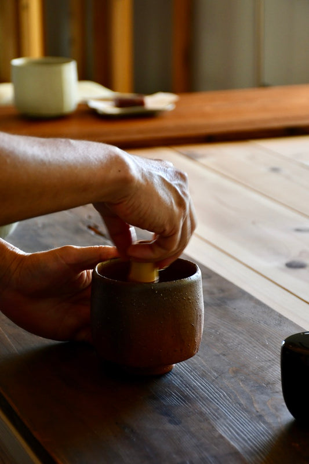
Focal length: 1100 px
Looking at the white ceramic cup @ (44, 86) and the stoneware cup @ (146, 316), what sits nearer the lens is the stoneware cup.
The picture puts the spot at (193, 153) at a depth of 1.9 m.
Between the spot at (73, 238) and the spot at (249, 176), the object deeper in the scene is the spot at (249, 176).
Looking through the camera, the spot at (138, 317) is about 1.0 m away.
As the crow flies, the spot at (193, 153) to the white ceramic cup @ (44, 86) is 0.3 m.
